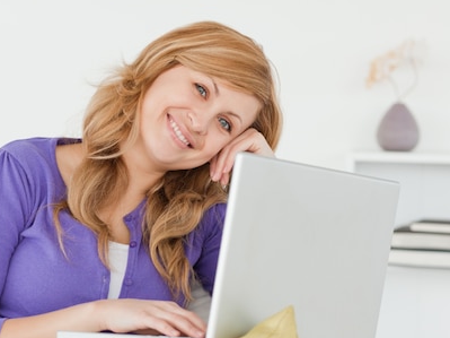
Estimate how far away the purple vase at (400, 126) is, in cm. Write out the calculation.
Opposite edges: (398, 101), (398, 151)
Actual span ~ 15.3 cm
Span in the image = 151 - 101 = 50 px
Focal length ~ 1030 px
Depth = focal length * actual span / span in the image = 1030 * 15.3 / 50 = 315.2 cm
